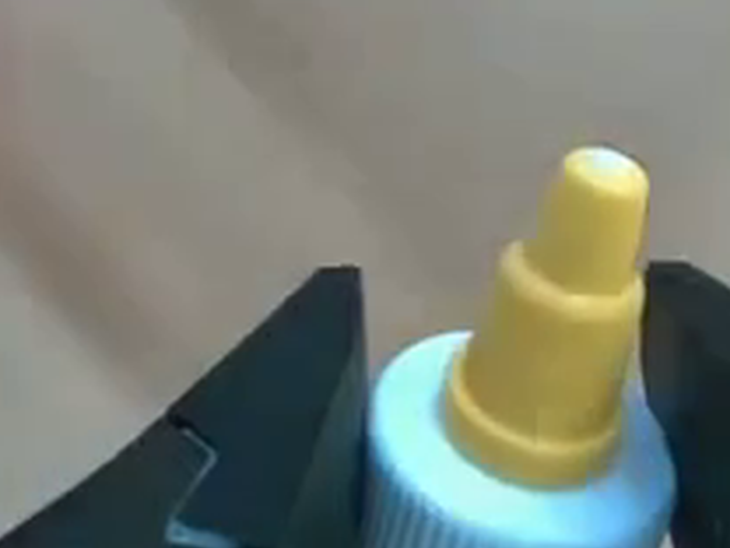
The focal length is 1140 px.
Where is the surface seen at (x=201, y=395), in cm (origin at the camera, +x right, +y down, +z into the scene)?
(-1.1, 0.8, 8.0)

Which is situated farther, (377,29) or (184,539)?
(377,29)

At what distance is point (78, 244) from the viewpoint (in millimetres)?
163

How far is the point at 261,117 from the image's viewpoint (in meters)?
0.158

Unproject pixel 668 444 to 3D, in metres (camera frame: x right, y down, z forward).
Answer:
(0.027, 0.015, 0.102)

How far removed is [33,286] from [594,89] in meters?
0.084

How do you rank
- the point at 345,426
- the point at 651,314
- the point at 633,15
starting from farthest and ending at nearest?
1. the point at 633,15
2. the point at 651,314
3. the point at 345,426

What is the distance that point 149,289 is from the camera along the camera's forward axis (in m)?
0.164

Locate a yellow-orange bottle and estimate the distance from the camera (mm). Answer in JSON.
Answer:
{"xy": [510, 458], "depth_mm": 92}

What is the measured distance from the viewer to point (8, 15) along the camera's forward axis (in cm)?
15.4

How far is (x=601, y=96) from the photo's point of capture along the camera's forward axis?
0.518 ft

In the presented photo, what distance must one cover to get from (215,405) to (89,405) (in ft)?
0.315

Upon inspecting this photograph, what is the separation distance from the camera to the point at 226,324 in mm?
166

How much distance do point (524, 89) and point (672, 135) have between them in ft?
0.073

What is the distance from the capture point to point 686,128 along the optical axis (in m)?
0.159

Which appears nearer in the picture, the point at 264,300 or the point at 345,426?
the point at 345,426

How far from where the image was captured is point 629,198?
87 millimetres

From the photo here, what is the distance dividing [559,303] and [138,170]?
8.7 centimetres
